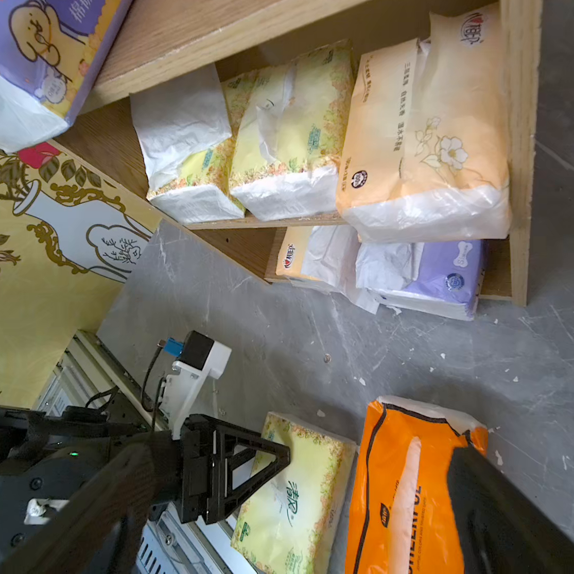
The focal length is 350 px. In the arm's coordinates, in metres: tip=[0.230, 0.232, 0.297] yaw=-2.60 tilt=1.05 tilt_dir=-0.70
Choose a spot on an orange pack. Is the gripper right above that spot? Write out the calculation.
Orange pack: pixel (401, 517)
Where the gripper would land: (435, 468)
Error right in the picture ≈ -0.031 m
Error up in the picture ≈ -0.029 m
Picture right, in the arm's axes = (cos(yaw), sin(yaw)) = (cos(-2.60), sin(-2.60)) = (-0.857, -0.516)
Picture up, in the arm's axes = (-sin(yaw), cos(yaw)) = (0.516, -0.857)
Move = error right × picture right + error up × picture up = -0.031 × (-0.857, -0.516) + (-0.029) × (0.516, -0.857) = (0.012, 0.041) m
New position = tip + move = (0.230, 0.232) + (0.012, 0.041) = (0.242, 0.273) m
Length of the move = √(0.012² + 0.041²) = 0.043 m
Lined up (within 0.02 m)? 0.043 ≥ 0.02, so no
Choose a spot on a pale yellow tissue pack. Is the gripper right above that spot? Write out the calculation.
Pale yellow tissue pack: pixel (288, 517)
Where the gripper would land: (435, 468)
Error right in the picture ≈ -0.142 m
Error up in the picture ≈ -0.037 m
Picture right, in the arm's axes = (cos(yaw), sin(yaw)) = (cos(-2.60), sin(-2.60)) = (-0.857, -0.516)
Picture up, in the arm's axes = (-sin(yaw), cos(yaw)) = (0.516, -0.857)
Move = error right × picture right + error up × picture up = -0.142 × (-0.857, -0.516) + (-0.037) × (0.516, -0.857) = (0.103, 0.105) m
New position = tip + move = (0.230, 0.232) + (0.103, 0.105) = (0.333, 0.337) m
Length of the move = √(0.103² + 0.105²) = 0.147 m
Lined up (within 0.02 m)? 0.147 ≥ 0.02, so no
